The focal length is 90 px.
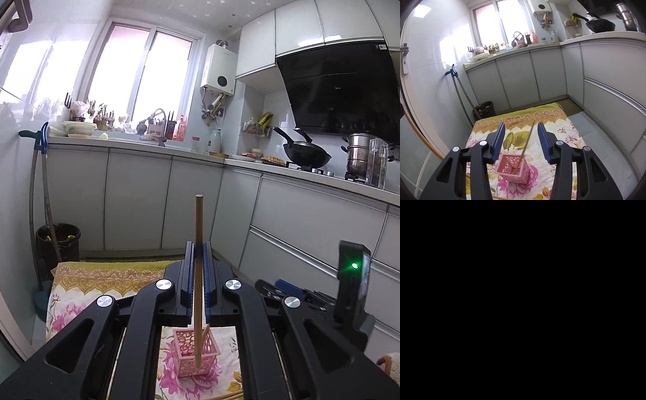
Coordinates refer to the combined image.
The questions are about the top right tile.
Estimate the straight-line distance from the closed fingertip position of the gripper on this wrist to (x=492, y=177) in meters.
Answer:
0.314

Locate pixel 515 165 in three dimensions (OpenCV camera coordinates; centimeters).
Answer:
(-2.1, 22.3, 28.0)

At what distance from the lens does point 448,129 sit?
0.540m

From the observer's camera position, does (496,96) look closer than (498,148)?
No

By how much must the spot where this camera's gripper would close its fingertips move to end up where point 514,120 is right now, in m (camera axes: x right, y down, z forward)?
(-0.042, 0.079, 0.441)

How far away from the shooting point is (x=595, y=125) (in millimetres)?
674

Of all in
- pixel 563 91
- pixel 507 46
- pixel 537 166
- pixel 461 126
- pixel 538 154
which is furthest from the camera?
pixel 507 46

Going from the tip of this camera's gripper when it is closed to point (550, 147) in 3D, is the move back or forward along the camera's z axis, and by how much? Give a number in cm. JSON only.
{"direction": "back", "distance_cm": 5.6}

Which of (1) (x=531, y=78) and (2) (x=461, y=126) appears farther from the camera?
(1) (x=531, y=78)

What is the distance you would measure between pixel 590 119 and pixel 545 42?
1357mm

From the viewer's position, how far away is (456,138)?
23.31 inches

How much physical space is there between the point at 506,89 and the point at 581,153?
3.658 ft

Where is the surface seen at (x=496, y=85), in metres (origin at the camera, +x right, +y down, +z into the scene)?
(-0.301, -0.199, 1.103)

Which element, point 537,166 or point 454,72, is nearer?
point 537,166

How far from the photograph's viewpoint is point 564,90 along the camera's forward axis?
1203 millimetres

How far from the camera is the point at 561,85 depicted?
1168mm

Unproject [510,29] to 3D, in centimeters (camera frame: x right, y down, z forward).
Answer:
(-20.0, -134.7, 137.6)

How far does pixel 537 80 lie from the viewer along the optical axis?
1.122 metres

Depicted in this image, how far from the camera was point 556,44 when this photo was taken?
0.926 meters

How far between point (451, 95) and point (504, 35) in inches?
55.85

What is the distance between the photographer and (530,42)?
1372 millimetres

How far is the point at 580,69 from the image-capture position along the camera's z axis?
0.747m

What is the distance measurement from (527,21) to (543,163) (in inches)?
78.36

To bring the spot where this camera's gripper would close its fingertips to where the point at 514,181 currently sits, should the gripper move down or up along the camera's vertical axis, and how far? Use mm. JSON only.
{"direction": "down", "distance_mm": 232}

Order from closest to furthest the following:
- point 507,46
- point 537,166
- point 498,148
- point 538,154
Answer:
point 498,148 → point 537,166 → point 538,154 → point 507,46

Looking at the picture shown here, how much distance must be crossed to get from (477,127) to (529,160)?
0.426 meters

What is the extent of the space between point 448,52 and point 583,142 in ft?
4.124
